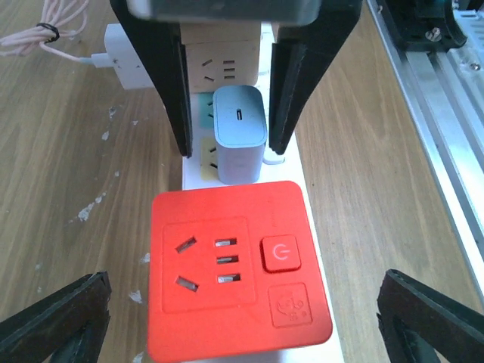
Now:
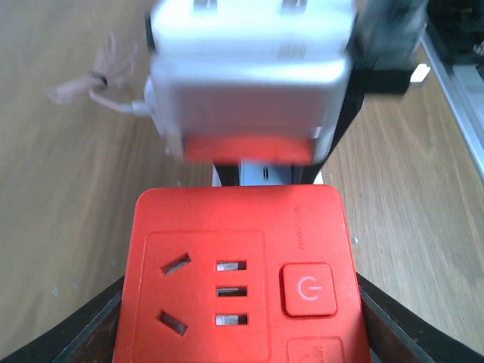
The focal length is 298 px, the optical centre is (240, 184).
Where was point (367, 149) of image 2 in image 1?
[321, 136]
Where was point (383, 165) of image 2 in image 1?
[336, 153]
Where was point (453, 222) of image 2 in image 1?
[403, 211]
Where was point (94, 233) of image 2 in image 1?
[16, 233]
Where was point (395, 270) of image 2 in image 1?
[346, 263]
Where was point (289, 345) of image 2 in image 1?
moved
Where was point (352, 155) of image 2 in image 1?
[306, 142]
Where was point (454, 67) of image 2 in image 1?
[407, 53]
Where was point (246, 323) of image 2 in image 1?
moved
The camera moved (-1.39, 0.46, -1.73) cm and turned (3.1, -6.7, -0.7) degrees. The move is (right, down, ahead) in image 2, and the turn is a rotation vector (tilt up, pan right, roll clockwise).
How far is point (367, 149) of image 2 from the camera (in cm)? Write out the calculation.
Same point in image 1: (321, 136)
Lens distortion: small
Corrected for the turn = (321, 136) rotated by (-3.1, 6.7, 0.7) degrees = (360, 152)
Shift in x = 360 − 367 = -7 px, too small to triangulate
Depth ≈ 25.5 cm
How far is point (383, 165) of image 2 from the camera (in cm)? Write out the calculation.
Same point in image 1: (336, 153)
Lens distortion: small
Corrected for the turn = (336, 153) rotated by (-3.1, 6.7, 0.7) degrees = (376, 170)
Shift in x = 376 − 383 = -7 px, too small to triangulate
Depth ≈ 24.5 cm
